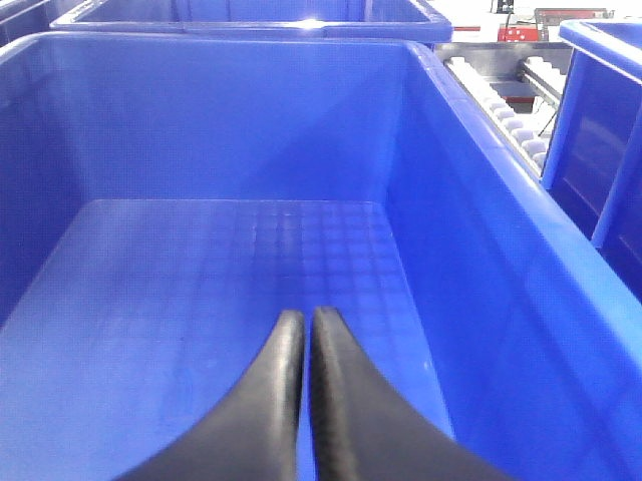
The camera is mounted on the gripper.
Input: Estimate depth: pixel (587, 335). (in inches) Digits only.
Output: 6.4
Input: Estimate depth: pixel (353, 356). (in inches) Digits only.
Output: 3.7
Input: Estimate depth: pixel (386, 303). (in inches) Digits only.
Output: 15.0
